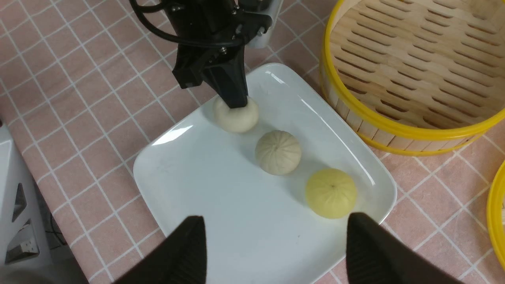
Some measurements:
> In this image, is the steamed bun seen at [278, 152] narrower than 20 millimetres? Return a boolean.
False
